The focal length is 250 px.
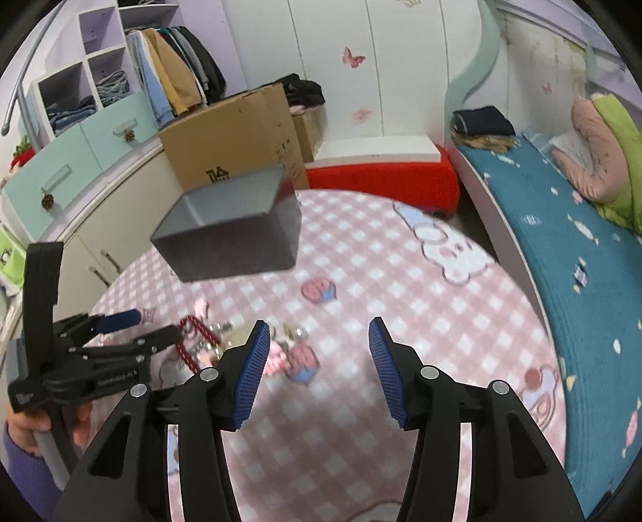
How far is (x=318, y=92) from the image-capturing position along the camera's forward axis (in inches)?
41.45

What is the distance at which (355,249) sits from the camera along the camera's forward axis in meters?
0.239

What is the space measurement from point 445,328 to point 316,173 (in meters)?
1.139

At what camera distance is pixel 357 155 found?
1131 millimetres

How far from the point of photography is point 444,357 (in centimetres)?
14.8

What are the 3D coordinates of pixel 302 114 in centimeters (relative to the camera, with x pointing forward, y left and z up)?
(101.0, 6.6, 71.8)

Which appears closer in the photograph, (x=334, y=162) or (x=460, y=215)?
(x=334, y=162)

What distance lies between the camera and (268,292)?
0.738 feet

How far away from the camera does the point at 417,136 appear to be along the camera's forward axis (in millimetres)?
1210

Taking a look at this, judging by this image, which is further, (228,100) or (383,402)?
(228,100)

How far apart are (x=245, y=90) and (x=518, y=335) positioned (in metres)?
1.578

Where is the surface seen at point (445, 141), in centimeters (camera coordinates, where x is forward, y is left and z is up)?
(120.9, -77.2, 75.5)

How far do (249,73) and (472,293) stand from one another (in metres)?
1.554

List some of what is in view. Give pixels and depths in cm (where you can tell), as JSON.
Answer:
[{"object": "red bench", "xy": [380, 177], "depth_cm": 112.9}, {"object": "blue cover", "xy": [582, 261]}]

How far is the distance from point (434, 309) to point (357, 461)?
0.124 metres

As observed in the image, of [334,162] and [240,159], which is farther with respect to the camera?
[334,162]

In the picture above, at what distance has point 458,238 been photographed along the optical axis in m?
0.219

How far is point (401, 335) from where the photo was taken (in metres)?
0.169
